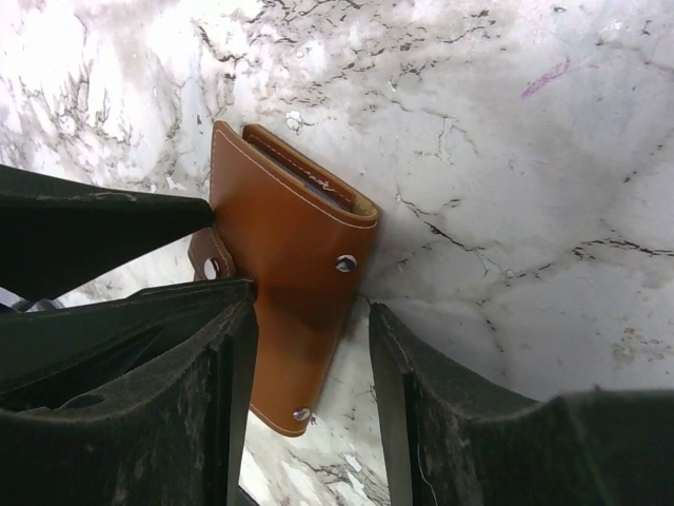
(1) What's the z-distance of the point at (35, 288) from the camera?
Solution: That's 6.4 in.
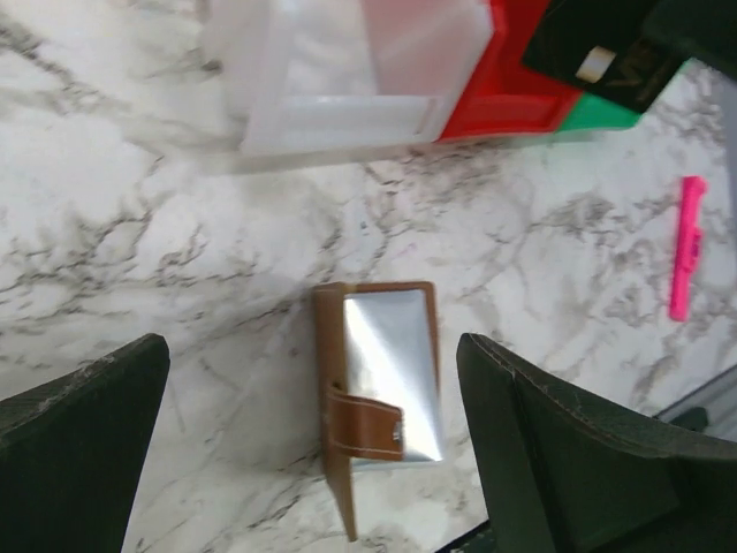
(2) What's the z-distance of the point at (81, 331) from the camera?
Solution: That's 7.9 in.
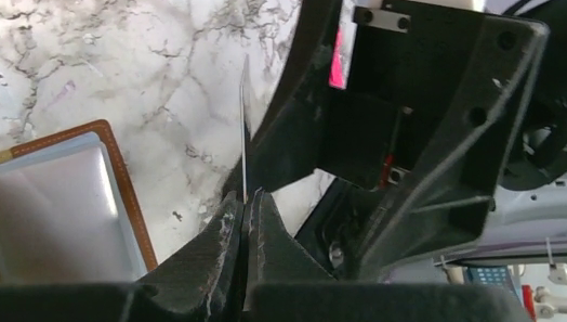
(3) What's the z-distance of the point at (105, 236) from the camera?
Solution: That's 9.4 in.
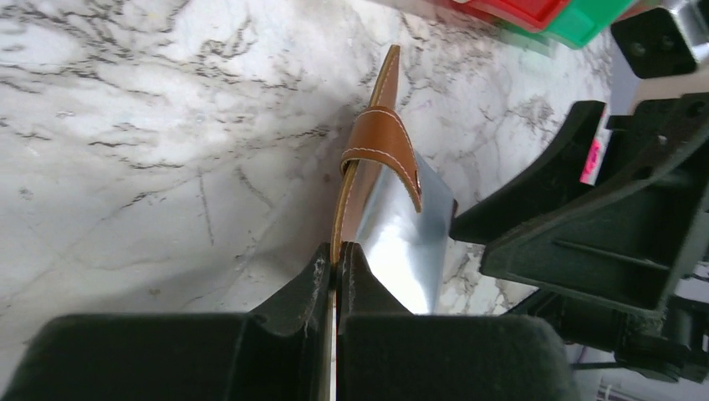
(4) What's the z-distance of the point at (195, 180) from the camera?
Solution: That's 5.6 in.
